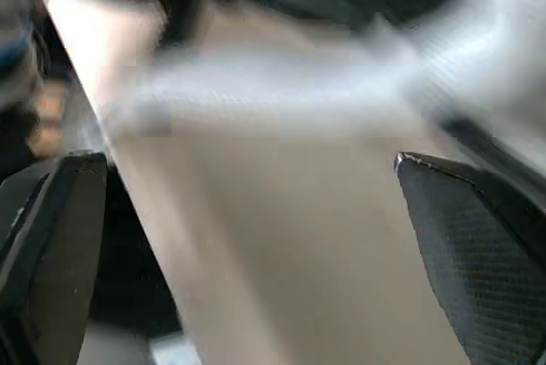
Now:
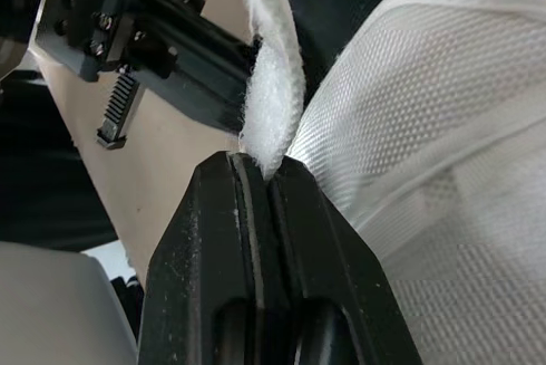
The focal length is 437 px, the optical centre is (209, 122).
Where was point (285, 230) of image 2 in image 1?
on the gripper
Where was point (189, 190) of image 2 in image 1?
on the gripper
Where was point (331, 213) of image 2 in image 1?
on the gripper
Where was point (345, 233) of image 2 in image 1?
on the gripper
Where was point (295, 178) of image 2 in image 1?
on the gripper
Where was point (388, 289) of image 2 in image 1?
on the gripper
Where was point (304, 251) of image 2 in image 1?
on the gripper
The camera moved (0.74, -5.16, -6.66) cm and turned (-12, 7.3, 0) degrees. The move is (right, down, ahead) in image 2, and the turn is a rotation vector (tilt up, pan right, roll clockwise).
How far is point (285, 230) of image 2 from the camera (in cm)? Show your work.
In image 1: it moves with the camera, so can't triangulate
Estimated depth ≈ 6.5 cm
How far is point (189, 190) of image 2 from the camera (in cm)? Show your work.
In image 1: it moves with the camera, so can't triangulate
Estimated depth ≈ 7.3 cm
